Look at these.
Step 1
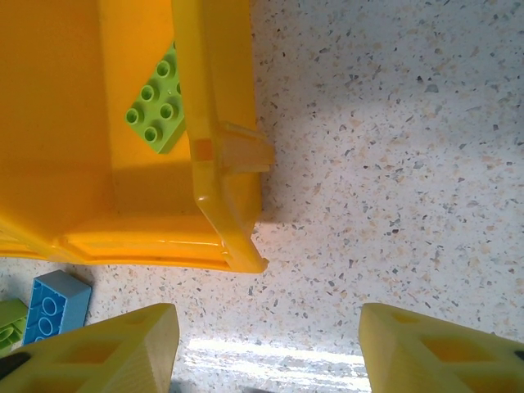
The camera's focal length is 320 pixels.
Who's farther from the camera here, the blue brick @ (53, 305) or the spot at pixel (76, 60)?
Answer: blue brick @ (53, 305)
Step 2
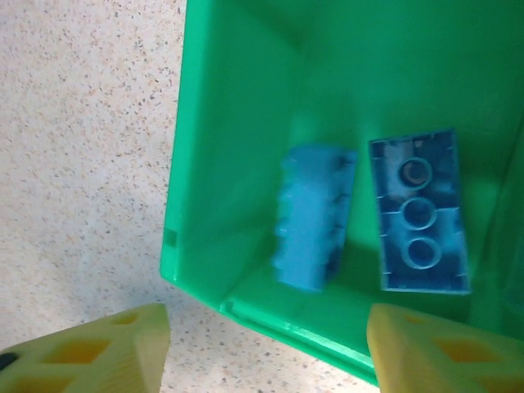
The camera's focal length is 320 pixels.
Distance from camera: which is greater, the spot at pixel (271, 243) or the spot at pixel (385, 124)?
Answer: spot at pixel (271, 243)
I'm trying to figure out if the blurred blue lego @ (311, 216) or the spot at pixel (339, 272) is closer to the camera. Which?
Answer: blurred blue lego @ (311, 216)
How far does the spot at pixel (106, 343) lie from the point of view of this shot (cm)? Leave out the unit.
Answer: 6.8
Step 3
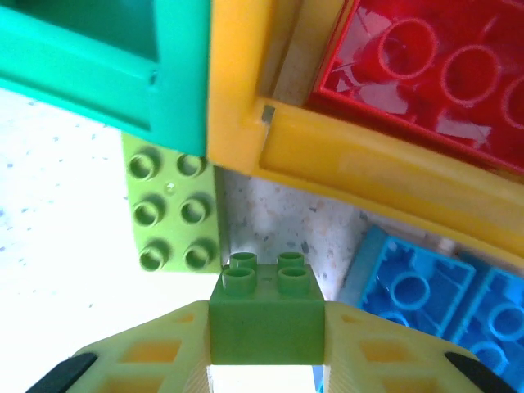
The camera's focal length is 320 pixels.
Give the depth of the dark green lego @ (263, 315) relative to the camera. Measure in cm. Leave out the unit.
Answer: 8.3
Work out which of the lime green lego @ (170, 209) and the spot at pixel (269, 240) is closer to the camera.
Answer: lime green lego @ (170, 209)
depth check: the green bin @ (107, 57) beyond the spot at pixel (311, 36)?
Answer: no
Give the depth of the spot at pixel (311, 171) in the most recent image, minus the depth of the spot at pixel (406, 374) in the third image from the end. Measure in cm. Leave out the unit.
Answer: 2.4
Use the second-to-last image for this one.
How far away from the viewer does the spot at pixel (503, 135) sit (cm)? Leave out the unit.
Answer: 12.7
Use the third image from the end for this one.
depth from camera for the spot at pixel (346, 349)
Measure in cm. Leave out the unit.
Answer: 17.4
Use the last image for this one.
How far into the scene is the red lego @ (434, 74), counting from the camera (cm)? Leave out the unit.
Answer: 7.5
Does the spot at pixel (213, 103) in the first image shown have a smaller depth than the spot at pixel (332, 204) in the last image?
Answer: yes
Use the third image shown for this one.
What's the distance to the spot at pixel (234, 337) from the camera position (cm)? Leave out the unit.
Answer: 8.4
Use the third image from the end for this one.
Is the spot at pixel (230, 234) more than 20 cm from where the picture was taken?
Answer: no
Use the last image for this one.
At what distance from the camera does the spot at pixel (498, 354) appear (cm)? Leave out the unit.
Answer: 11.1
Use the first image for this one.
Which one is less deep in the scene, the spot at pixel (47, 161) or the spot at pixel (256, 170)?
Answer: spot at pixel (256, 170)
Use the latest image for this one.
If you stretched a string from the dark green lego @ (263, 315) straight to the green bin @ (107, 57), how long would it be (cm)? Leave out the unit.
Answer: 7.6
